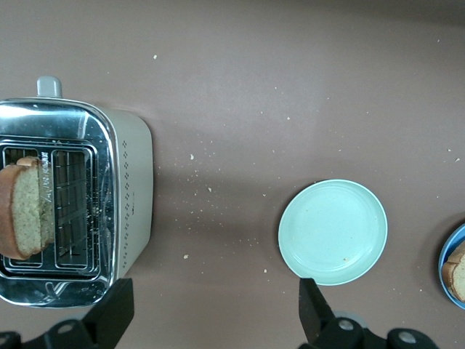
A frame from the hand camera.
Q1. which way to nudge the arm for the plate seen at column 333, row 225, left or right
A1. Right.

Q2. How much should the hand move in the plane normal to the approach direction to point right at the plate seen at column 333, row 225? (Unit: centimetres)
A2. Right: 19.1 centimetres; down: 5.8 centimetres.

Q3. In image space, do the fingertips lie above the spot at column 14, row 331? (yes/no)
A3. Yes.

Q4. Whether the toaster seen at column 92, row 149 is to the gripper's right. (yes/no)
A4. No.

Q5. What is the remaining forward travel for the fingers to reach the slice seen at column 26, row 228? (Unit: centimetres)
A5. 12.8 centimetres.

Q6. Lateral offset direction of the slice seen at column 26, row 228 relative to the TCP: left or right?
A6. Left.

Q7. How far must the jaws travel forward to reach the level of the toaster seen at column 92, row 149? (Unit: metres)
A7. 0.152 metres.

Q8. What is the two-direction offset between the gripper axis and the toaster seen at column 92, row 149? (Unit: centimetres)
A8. Left: 14.7 centimetres; up: 8.0 centimetres.

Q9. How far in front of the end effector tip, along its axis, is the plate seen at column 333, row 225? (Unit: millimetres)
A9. 353 millimetres.

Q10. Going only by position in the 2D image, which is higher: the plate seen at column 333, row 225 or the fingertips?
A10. The plate seen at column 333, row 225.

